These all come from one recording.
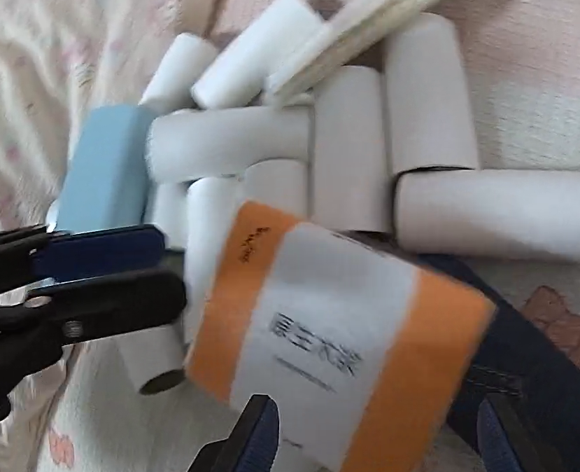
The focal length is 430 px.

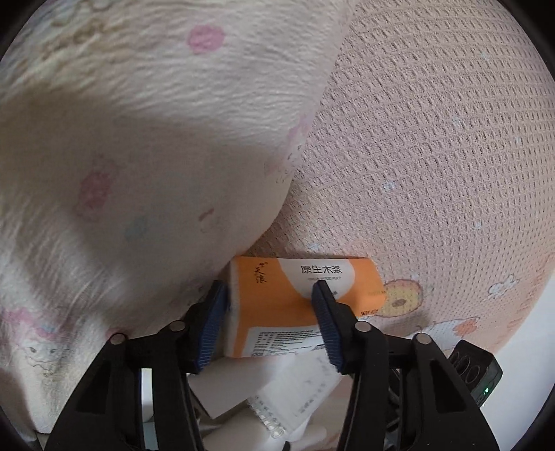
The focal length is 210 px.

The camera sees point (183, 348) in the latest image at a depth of 65 millimeters.
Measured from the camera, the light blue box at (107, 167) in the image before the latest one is 262 millimeters away.
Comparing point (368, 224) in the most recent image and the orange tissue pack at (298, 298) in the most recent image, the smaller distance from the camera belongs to the orange tissue pack at (298, 298) in the most recent image.
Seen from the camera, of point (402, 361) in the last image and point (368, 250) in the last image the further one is point (368, 250) in the last image.
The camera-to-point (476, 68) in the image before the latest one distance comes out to 208 millimeters.
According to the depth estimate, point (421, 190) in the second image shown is 110 millimeters from the camera.
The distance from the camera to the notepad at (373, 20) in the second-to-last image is 200 millimeters.
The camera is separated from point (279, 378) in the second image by 166 millimeters.
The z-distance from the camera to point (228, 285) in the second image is 113 millimeters.
